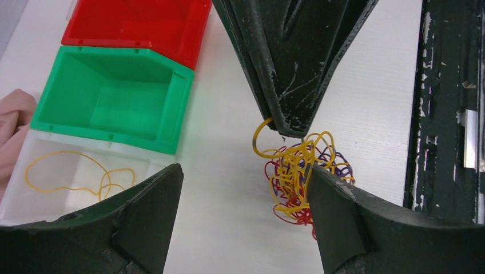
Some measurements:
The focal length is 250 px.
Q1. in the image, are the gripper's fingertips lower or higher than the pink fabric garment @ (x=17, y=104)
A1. lower

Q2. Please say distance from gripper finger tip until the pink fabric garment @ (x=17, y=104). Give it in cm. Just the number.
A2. 41.8

